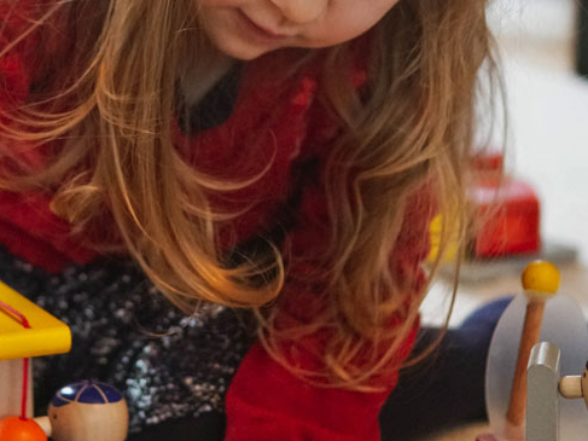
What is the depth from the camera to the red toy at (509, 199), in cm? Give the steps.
Edges: (498, 152), (498, 260)
Real size across the view ≈ 6.8 cm
Apparent size = 260 - 152 = 108 px
Focal length ≈ 2600 px
Depth = focal length * real size / apparent size = 2600 * 6.8 / 108 = 163.7 cm
